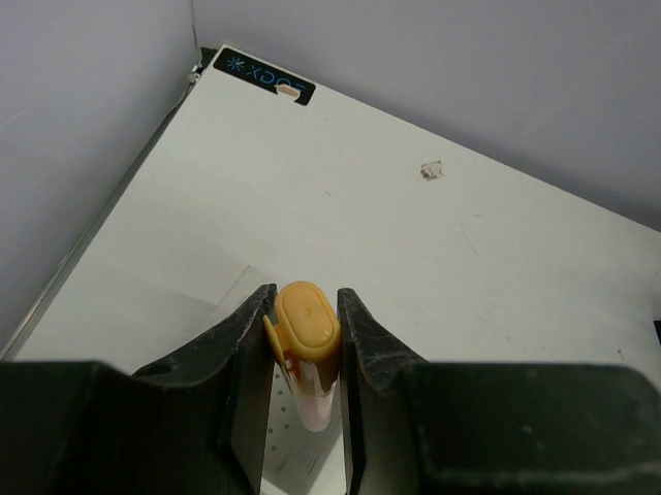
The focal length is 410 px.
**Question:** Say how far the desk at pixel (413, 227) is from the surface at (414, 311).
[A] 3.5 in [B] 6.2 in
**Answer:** [A]

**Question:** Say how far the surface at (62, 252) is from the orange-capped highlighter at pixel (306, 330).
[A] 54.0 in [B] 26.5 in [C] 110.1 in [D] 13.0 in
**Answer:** [D]

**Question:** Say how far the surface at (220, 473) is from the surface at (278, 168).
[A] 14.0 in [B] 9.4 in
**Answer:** [A]

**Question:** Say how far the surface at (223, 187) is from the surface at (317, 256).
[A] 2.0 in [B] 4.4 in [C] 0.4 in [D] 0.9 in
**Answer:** [B]

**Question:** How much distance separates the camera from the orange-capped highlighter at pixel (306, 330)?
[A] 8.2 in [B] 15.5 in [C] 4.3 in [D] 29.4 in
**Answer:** [C]

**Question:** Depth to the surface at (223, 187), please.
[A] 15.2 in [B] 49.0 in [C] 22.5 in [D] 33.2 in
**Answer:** [A]

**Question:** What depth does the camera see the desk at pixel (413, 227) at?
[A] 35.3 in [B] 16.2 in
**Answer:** [B]

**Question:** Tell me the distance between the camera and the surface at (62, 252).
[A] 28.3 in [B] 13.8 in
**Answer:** [B]

